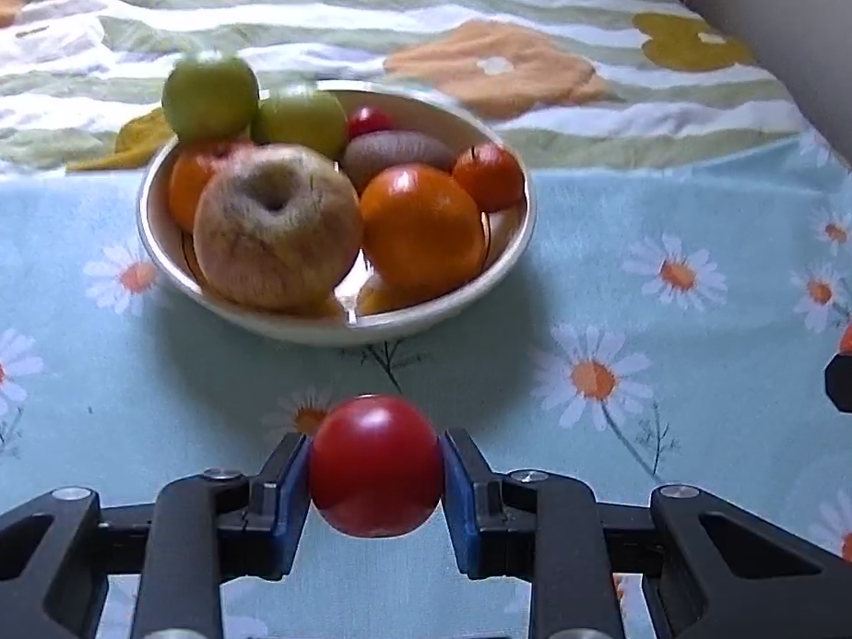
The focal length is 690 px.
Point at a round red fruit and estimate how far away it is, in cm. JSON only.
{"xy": [375, 471], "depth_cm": 13.6}
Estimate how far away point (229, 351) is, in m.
0.31
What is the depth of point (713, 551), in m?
0.08
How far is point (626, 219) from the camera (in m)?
0.39
